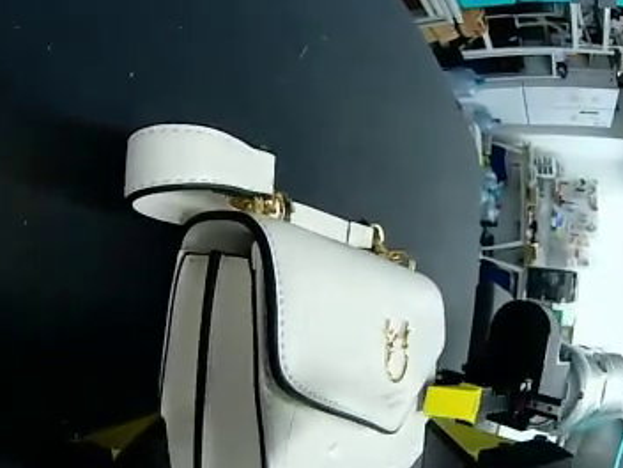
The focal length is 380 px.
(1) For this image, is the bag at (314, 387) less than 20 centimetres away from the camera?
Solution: Yes
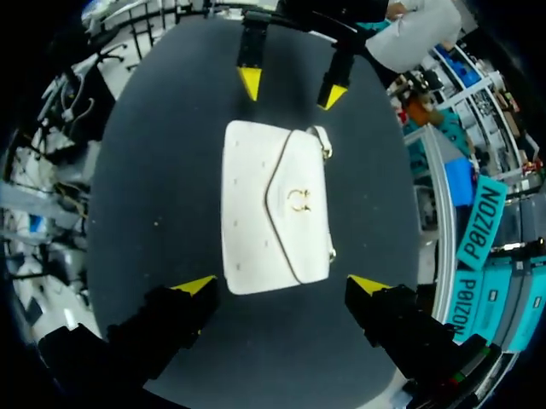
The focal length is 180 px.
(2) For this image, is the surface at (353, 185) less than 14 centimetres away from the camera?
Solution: No
